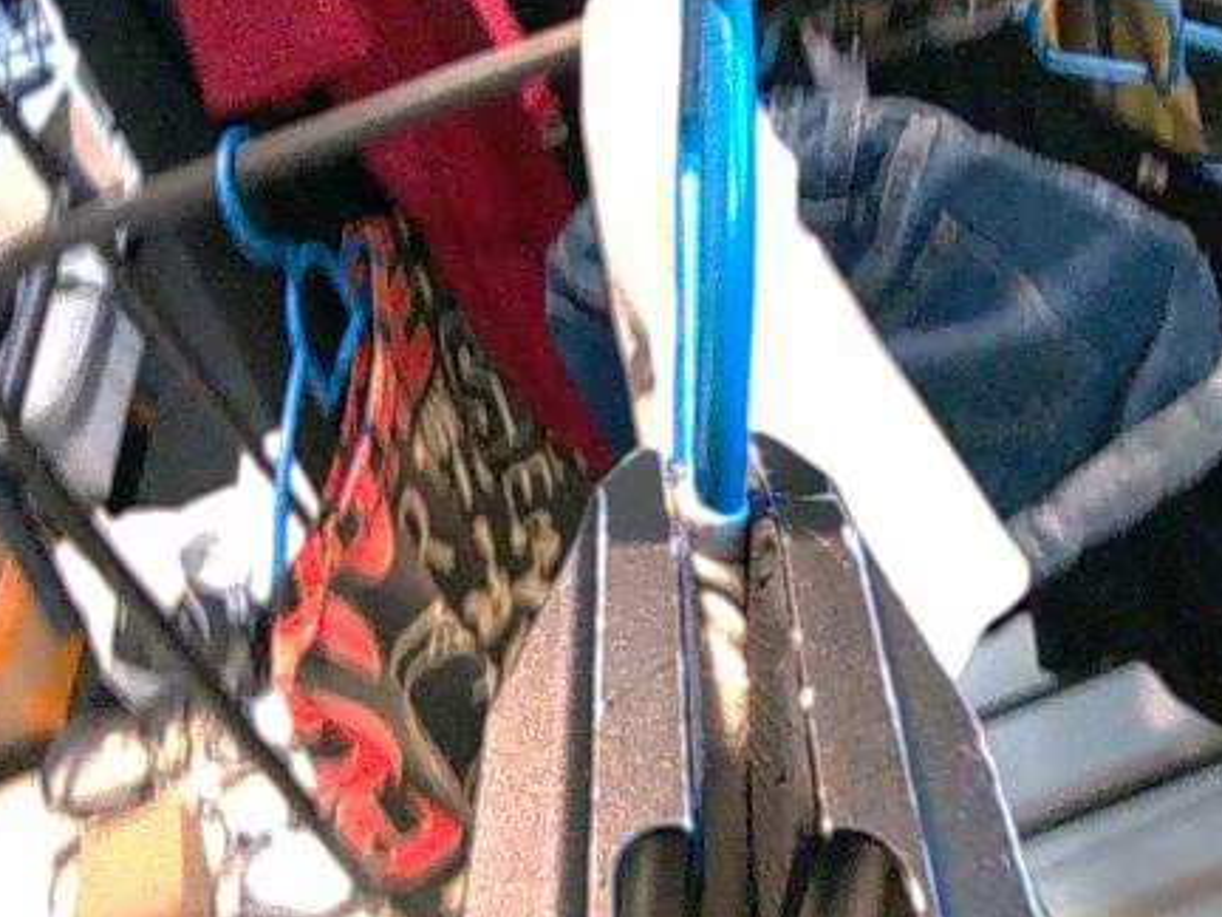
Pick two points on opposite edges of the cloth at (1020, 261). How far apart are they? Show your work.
True size ~ 19.9 cm
Opposite edges: (915, 103), (1174, 491)
Apparent size = sqrt((1174 - 915)**2 + (491 - 103)**2) = 467 px
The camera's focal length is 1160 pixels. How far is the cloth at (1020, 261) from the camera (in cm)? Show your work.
Distance from the camera = focal length * true size / apparent size = 1160 * 19.9 / 467 = 49.4 cm
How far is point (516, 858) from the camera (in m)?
0.07
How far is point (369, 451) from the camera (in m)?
0.51
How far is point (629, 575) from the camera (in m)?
0.08
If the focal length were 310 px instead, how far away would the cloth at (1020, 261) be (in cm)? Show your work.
Distance from the camera = focal length * true size / apparent size = 310 * 19.9 / 467 = 13.2 cm
